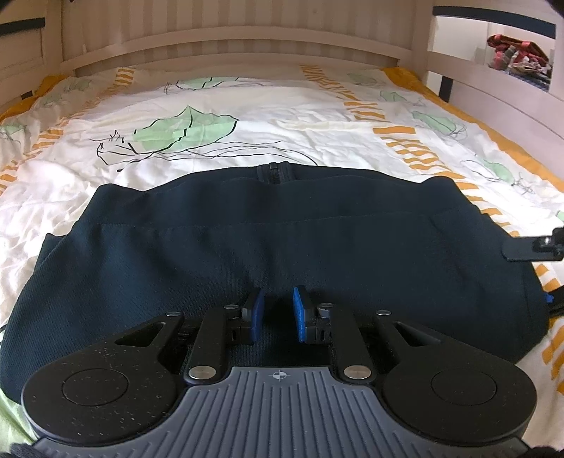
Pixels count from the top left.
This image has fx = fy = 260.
Query: Which is nearest the camera out of the slatted pale headboard located at (229,46) and the bed cover located at (282,116)?
Result: The bed cover
Query: For the dark navy garment located at (246,240) and the spot at pixel (131,298), whose distance to the camera is larger?
Result: The dark navy garment located at (246,240)
Query: Estimate depth: the spot at pixel (381,192).
Result: ~22.6 centimeters
Query: Report the point-to-point distance between the slatted pale headboard located at (229,46) and the dark navy garment located at (246,240).
Result: ~119.4 centimeters
Query: Roughly how far is the spot at pixel (424,234) from the spot at pixel (131,298) in the actual scene?
Result: ~20.6 centimeters
Query: Need depth of the spot at pixel (397,248) from the camera.
Result: ~16.7 centimeters
Query: Work out which of the spot at pixel (244,154) and the spot at pixel (115,259) is closer to the camera.
Result: The spot at pixel (115,259)
Query: the depth at the spot at pixel (424,234)?
Result: ~17.4 centimeters
